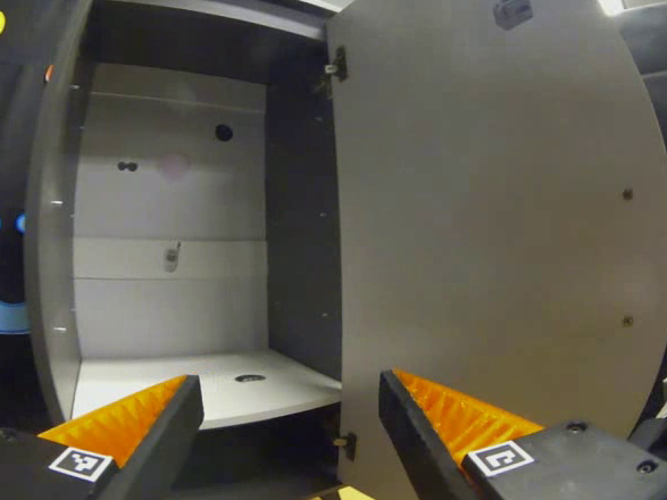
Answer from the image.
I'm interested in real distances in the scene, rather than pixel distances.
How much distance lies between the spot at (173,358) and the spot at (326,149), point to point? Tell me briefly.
That's roughly 470 millimeters.

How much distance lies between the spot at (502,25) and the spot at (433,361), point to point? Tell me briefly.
That's roughly 361 millimeters.

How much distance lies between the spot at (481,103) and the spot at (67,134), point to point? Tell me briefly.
That's roughly 472 millimeters.

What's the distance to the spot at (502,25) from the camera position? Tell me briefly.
Looks like 238 millimeters.

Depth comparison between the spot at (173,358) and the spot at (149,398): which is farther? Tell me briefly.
That's the spot at (173,358).

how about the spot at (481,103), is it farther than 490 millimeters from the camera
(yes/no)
no

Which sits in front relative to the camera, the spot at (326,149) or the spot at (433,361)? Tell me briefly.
I'd say the spot at (433,361).

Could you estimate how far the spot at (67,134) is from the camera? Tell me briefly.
Close to 345 millimeters.

